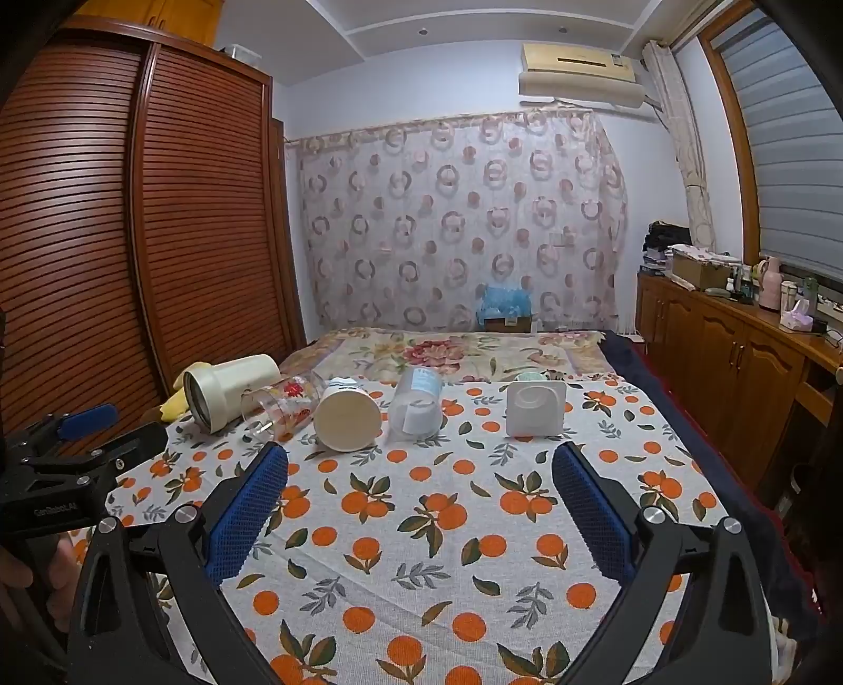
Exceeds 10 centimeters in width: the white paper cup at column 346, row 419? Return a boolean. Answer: false
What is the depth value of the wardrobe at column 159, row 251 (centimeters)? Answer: 71.5 centimeters
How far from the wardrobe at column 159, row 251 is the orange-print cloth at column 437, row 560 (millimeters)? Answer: 1066 millimeters
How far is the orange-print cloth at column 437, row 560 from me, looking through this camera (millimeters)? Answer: 198 millimeters
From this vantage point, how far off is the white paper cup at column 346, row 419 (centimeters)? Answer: 32.3 centimeters
